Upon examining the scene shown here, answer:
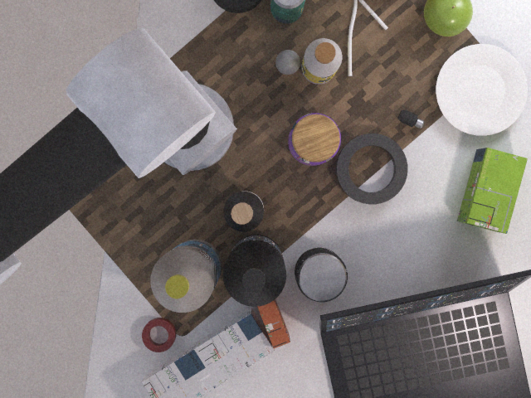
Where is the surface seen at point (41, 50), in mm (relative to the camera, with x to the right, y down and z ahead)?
(-557, -368, 2281)

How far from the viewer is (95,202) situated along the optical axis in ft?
4.921

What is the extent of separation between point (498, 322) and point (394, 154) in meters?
0.322

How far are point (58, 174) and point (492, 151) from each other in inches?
28.48

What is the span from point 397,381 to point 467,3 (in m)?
0.612

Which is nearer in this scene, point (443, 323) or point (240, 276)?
point (240, 276)

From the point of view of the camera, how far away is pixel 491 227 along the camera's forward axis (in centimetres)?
142.5

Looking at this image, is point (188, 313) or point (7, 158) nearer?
point (188, 313)

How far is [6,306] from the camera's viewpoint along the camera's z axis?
229.0 cm

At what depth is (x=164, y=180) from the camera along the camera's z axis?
59.03 inches

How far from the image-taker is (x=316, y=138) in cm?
138.2

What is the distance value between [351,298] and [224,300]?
0.208 metres

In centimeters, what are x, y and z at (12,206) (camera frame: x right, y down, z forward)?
(-28.2, 0.8, 102.3)

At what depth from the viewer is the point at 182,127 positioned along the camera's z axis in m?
0.916

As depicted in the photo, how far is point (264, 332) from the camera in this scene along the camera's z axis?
4.783ft

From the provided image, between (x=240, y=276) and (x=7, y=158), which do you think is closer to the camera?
(x=240, y=276)

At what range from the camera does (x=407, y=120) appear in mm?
1478

